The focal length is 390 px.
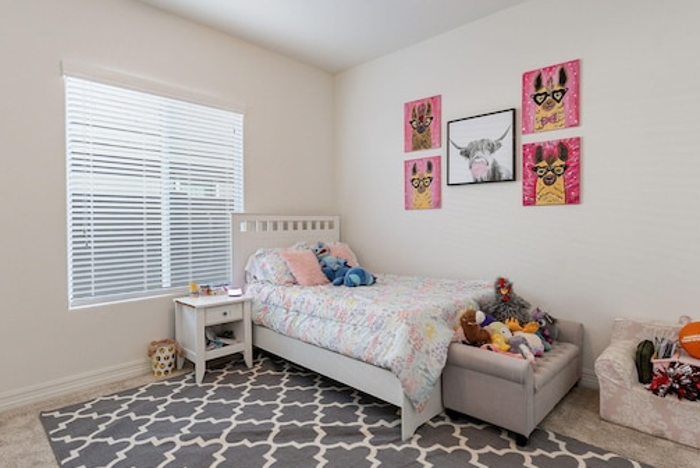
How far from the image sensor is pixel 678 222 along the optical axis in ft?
8.80

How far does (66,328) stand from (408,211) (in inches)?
121

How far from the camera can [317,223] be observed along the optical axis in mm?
4381

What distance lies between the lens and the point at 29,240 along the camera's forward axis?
250 centimetres

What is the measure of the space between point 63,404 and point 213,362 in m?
1.09

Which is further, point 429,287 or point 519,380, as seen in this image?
point 429,287

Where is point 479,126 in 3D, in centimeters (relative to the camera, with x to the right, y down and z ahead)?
(110, -94, 348)

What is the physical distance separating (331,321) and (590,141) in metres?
2.26

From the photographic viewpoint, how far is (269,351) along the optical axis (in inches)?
129

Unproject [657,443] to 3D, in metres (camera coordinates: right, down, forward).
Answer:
(1.61, 1.10, 2.26)

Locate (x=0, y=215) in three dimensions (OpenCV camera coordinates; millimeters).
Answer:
(-2266, -121, 2380)

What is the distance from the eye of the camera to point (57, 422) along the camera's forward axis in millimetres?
2269

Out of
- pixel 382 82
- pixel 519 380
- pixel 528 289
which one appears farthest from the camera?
pixel 382 82

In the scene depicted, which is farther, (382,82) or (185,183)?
(382,82)

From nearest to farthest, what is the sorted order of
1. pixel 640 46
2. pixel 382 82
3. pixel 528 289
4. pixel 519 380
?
pixel 519 380
pixel 640 46
pixel 528 289
pixel 382 82

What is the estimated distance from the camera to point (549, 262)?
3196 mm

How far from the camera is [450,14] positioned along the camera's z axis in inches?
132

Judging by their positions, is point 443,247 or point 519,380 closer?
point 519,380

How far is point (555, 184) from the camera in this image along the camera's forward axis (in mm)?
3119

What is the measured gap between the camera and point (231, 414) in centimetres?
244

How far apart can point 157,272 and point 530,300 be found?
3045 millimetres

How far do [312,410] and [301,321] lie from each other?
63 cm

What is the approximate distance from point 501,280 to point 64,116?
3.44 meters
